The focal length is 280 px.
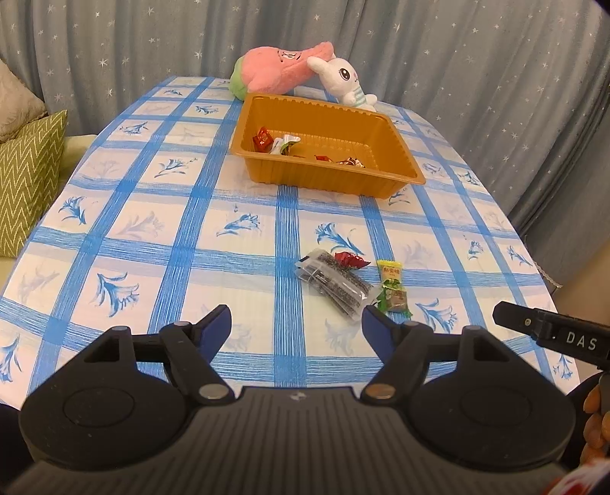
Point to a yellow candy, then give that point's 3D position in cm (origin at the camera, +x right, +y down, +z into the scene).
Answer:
(388, 271), at (10.3, 3.5, 31.0)

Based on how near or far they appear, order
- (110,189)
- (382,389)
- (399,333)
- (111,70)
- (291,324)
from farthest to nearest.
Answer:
(111,70) > (110,189) > (291,324) > (399,333) > (382,389)

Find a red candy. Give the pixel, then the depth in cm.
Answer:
(351,261), 29.8 cm

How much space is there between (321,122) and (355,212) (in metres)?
0.208

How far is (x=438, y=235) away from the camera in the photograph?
0.392 meters

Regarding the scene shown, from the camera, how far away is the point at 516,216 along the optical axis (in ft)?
3.795

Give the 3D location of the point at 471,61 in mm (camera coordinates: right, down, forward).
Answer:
(574, -594, 671)

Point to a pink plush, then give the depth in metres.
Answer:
(275, 72), 0.519 metres

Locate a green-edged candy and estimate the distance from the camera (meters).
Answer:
(394, 299), 0.284 meters

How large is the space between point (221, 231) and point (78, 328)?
0.635 feet

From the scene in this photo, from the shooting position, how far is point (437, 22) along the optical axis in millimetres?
611

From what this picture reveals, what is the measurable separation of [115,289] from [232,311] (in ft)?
0.406

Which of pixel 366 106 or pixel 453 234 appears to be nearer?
pixel 453 234

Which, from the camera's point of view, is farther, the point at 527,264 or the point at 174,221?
the point at 527,264

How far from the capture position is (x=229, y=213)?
343 mm

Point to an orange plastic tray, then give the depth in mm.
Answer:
(396, 150), 435 mm

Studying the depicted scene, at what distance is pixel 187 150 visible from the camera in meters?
0.418

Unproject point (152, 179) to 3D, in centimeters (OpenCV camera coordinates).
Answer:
(-20.5, -8.8, 36.0)

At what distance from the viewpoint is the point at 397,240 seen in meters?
0.366

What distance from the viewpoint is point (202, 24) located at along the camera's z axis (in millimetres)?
602

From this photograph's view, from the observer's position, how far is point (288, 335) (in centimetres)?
25.0

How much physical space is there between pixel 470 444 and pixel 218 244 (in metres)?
0.299

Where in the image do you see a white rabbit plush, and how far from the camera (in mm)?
[345, 77], 526 mm
